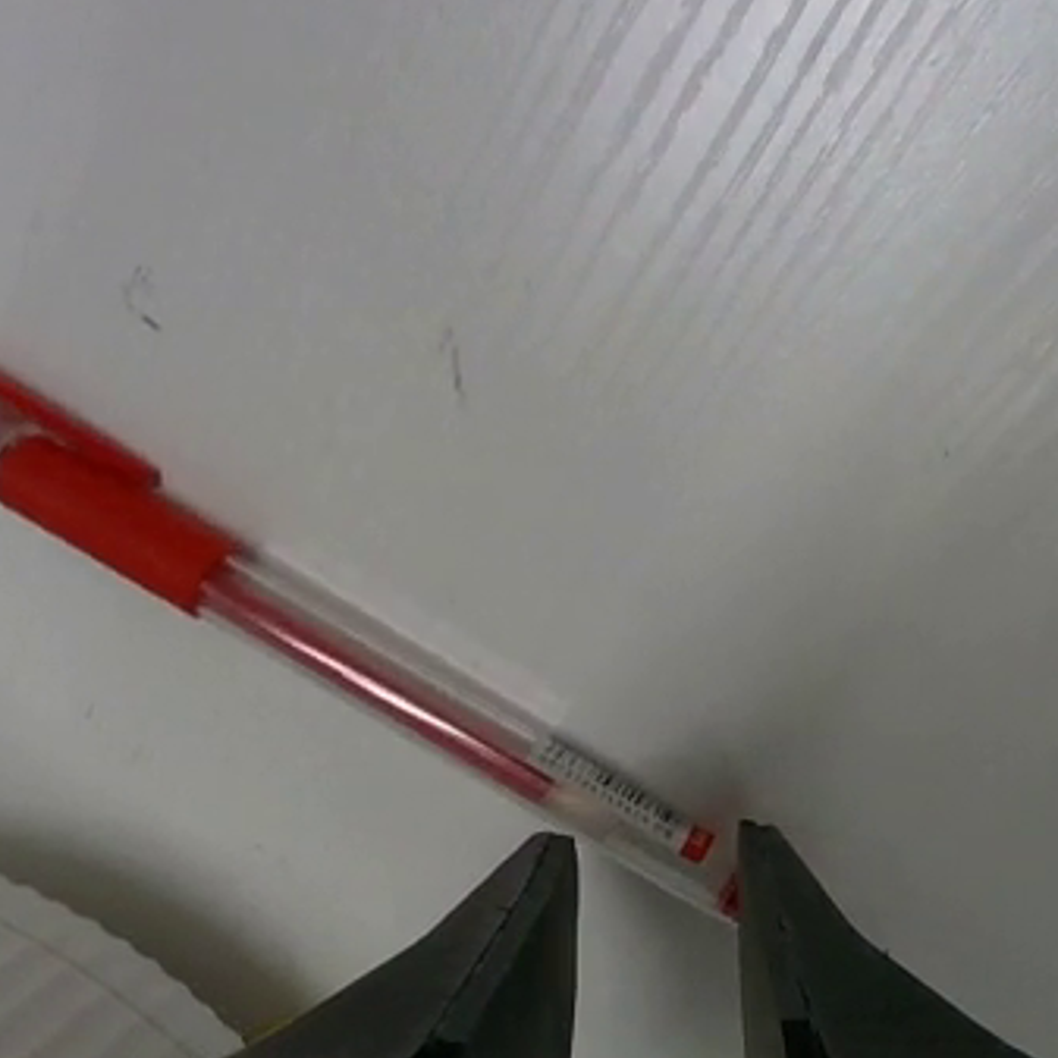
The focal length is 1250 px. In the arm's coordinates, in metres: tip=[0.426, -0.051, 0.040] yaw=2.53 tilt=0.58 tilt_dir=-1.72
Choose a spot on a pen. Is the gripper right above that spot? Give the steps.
Pen: pixel (83, 488)
Spot straight below the gripper: (684, 813)
Error right in the image ~ -0.078 m
Error up in the image ~ 0.041 m
Image right, in the arm's axes = (cos(yaw), sin(yaw)) = (cos(2.53), sin(2.53)) = (-0.819, 0.574)
Image up, in the arm's axes = (-sin(yaw), cos(yaw)) = (-0.574, -0.819)
Move = error right * image right + error up * image up = -0.078 * (-0.819, 0.574) + 0.041 * (-0.574, -0.819) = (0.040, -0.078) m
Goal = tip + move = (0.426, -0.051) + (0.040, -0.078) = (0.466, -0.129) m
Length of the move = sqrt(0.040**2 + (-0.078)**2) = 0.088 m
Lined up (within 0.02 m)? 0.088 >= 0.02, so no
